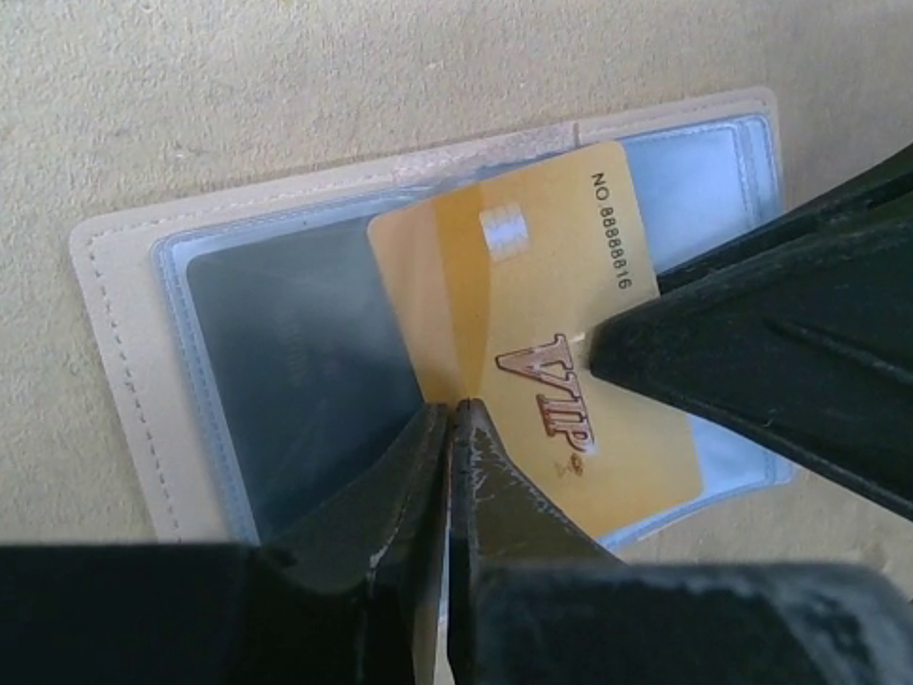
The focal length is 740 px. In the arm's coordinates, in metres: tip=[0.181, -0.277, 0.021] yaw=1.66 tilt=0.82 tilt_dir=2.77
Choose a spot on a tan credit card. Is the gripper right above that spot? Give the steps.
Tan credit card: pixel (502, 268)
Going straight down, the gripper lands at: (434, 405)
Error right in the picture: about 0.010 m
Error up in the picture: about 0.029 m
Picture right, in the arm's axes = (cos(yaw), sin(yaw)) = (cos(1.66), sin(1.66)) = (-0.089, 0.996)
Picture up, in the arm's axes = (-sin(yaw), cos(yaw)) = (-0.996, -0.089)
Move = error right * picture right + error up * picture up = 0.010 * (-0.089, 0.996) + 0.029 * (-0.996, -0.089) = (-0.030, 0.007) m
Goal = tip + move = (0.181, -0.277) + (-0.030, 0.007) = (0.151, -0.270) m
Length of the move = sqrt((-0.030)^2 + 0.007^2) = 0.031 m
Lined up (within 0.02 m)? 0.031 >= 0.02, so no
